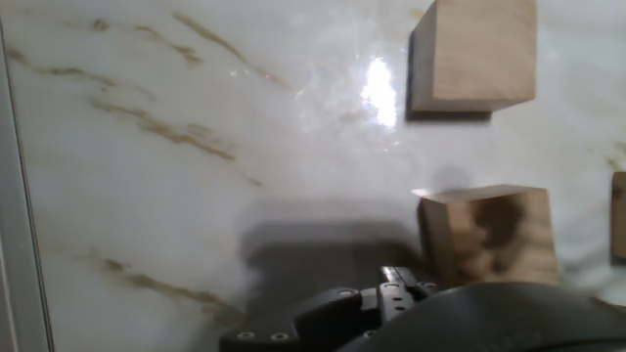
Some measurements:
| depth of the surface at (94, 52) | 0.24 m |
| camera range to the surface at (204, 286) | 0.24 m |
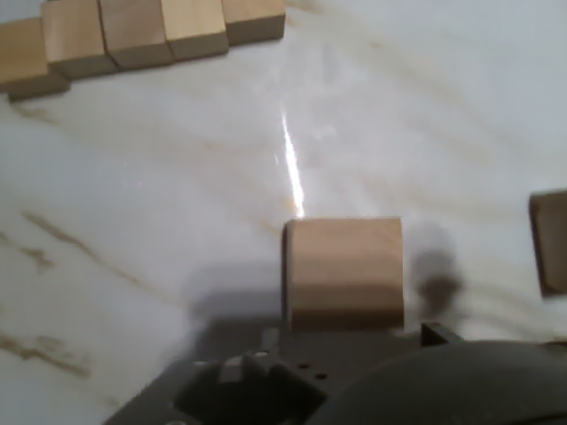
| depth of the surface at (279, 250) | 0.28 m |
| camera range to the surface at (332, 89) | 0.29 m |
